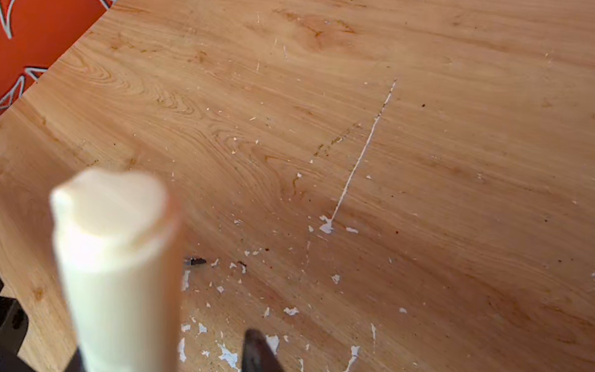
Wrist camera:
Operator: For this image, determine the depth of pixel (419, 362).
A: 347 millimeters
B: 592 millimeters
Robot: A
Operator: Pixel (76, 319) or pixel (14, 174), farther from camera?
A: pixel (14, 174)
B: pixel (76, 319)
Robot: A
Operator: I'd like the distance from the camera to pixel (77, 118).
A: 994 millimeters
B: 552 millimeters
Robot: B
